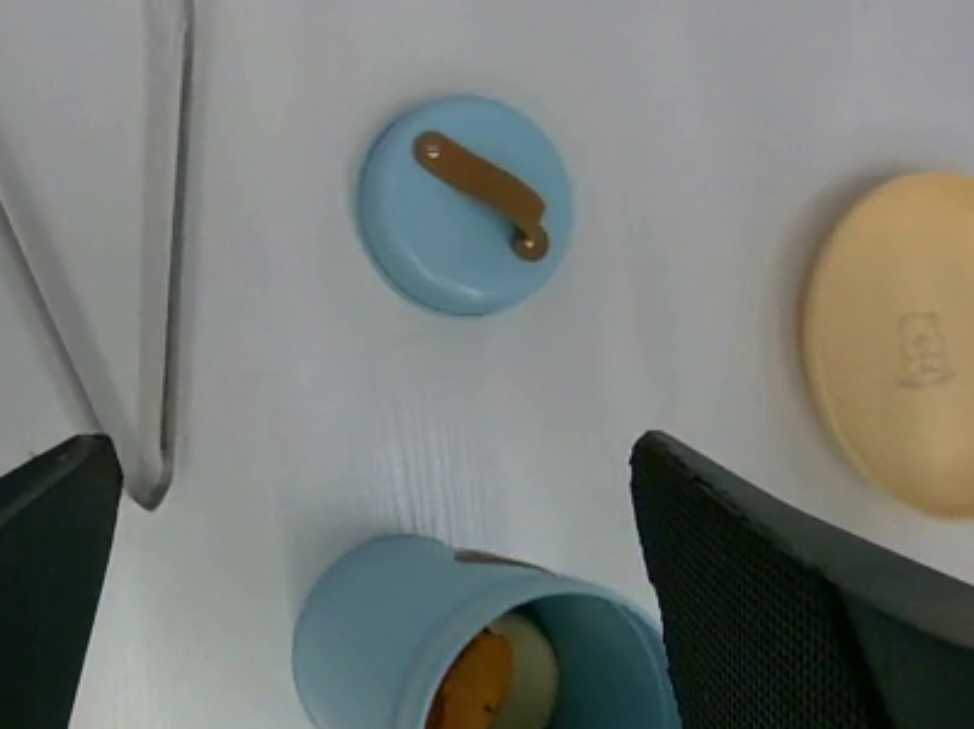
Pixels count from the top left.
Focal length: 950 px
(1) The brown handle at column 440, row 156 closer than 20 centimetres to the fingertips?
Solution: no
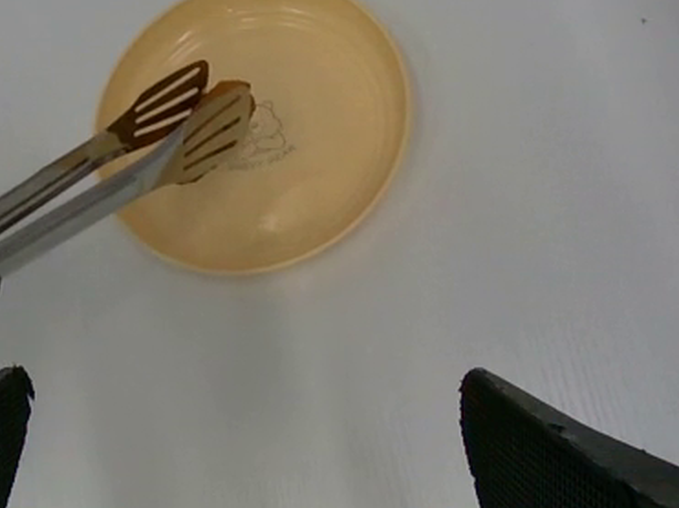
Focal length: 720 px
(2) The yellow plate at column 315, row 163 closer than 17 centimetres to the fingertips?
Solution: no
